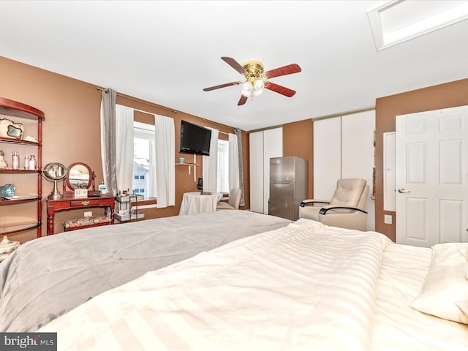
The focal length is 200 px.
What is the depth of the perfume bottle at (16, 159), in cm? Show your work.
Edge pixels: (15, 151), (15, 169)
True size ≈ 20.9 cm
Apparent size = 169 - 151 = 18 px
Depth = focal length · true size / apparent size = 200 · 20.9 / 18 = 232.2 cm
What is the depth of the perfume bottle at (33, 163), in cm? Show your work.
Edge pixels: (33, 154), (32, 170)
True size ≈ 18.8 cm
Apparent size = √((33 - 32)² + (170 - 154)²) = 16 px
Depth = focal length · true size / apparent size = 200 · 18.8 / 16 = 235.0 cm
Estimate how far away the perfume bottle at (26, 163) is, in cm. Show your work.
Edge pixels: (26, 154), (26, 169)
True size ≈ 18.2 cm
Apparent size = 169 - 154 = 15 px
Depth = focal length · true size / apparent size = 200 · 18.2 / 15 = 242.7 cm
